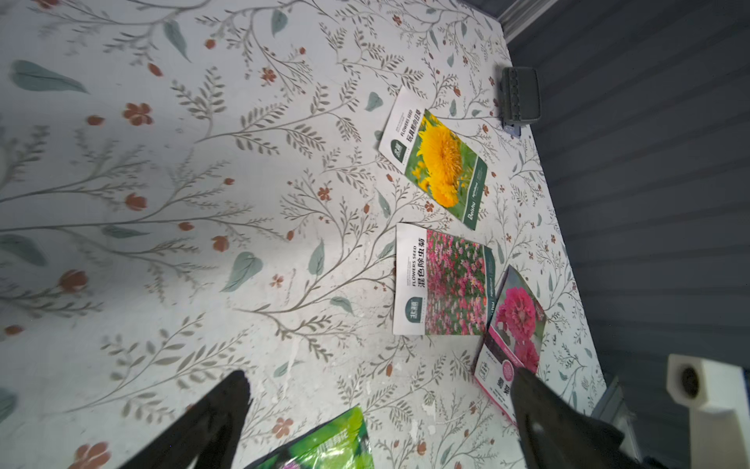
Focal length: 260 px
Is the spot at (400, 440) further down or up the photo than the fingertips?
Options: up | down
down
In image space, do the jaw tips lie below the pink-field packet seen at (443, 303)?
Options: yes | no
yes
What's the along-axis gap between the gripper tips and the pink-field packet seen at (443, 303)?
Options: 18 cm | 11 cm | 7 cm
18 cm
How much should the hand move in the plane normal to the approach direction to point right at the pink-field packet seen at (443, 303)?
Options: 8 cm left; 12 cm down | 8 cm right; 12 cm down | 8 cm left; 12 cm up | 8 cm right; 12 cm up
8 cm right; 12 cm down
